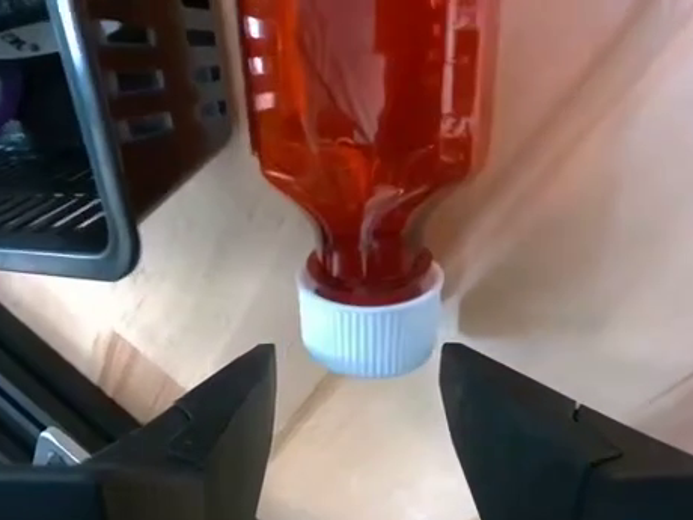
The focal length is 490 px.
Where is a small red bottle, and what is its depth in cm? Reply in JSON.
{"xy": [366, 122], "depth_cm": 8.1}
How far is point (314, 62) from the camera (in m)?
0.08
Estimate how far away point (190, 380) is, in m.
0.17
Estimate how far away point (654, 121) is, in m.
0.09
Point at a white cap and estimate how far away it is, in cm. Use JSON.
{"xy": [368, 320], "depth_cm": 9.4}
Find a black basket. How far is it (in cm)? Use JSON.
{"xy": [56, 151], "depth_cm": 14.4}
